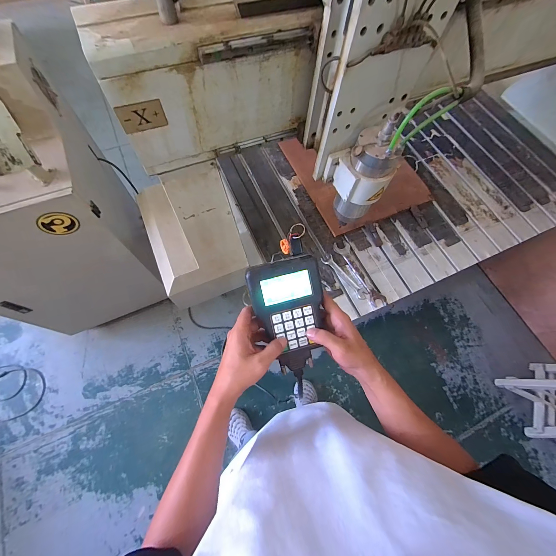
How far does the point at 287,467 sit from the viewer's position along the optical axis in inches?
13.00

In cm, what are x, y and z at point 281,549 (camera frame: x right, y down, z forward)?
(0.3, 23.2, 22.2)

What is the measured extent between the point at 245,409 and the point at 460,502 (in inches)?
48.59

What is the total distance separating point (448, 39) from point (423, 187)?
1.562 ft

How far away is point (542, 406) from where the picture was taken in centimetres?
134.9

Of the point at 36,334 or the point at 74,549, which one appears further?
the point at 36,334

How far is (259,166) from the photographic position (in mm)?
1038

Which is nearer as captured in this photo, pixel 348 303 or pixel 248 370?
pixel 248 370

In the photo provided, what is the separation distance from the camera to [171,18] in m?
0.423

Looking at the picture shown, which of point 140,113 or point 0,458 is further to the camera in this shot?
point 0,458

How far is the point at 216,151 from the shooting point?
2.028 feet

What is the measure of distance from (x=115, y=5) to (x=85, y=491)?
1744 mm

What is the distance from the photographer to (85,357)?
140.2cm

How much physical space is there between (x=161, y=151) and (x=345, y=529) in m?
0.674

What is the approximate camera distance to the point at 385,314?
1589 mm

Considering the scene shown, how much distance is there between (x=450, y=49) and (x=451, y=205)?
52.1 cm

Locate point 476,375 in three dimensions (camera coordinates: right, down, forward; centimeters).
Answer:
(114.8, 56.5, 150.0)

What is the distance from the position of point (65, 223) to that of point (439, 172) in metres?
1.362

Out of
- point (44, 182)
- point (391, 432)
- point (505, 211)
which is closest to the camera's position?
point (391, 432)

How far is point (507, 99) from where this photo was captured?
1276mm

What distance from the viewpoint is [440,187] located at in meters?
1.049

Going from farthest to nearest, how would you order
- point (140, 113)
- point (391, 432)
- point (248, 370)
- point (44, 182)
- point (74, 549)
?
point (74, 549) → point (44, 182) → point (140, 113) → point (391, 432) → point (248, 370)

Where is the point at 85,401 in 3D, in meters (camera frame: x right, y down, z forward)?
(-0.987, 0.635, 1.333)
